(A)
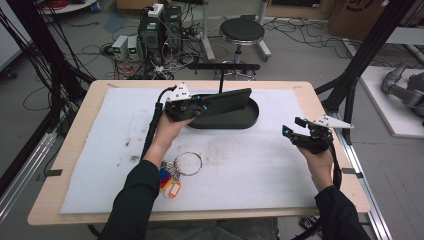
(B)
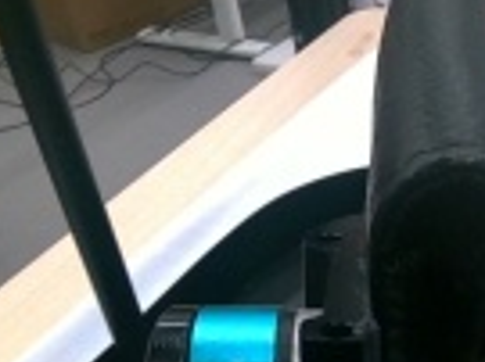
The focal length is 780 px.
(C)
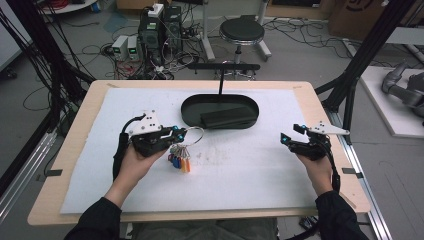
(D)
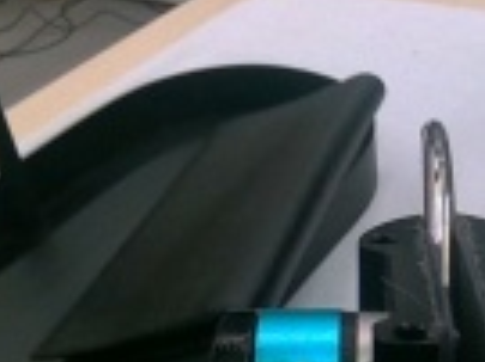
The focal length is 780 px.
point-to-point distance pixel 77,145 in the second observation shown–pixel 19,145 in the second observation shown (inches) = 73.6
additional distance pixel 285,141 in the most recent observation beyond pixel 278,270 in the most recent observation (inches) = 3.5
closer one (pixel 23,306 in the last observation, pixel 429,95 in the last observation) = pixel 23,306 in the last observation
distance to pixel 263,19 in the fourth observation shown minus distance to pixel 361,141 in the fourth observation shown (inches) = 9.5
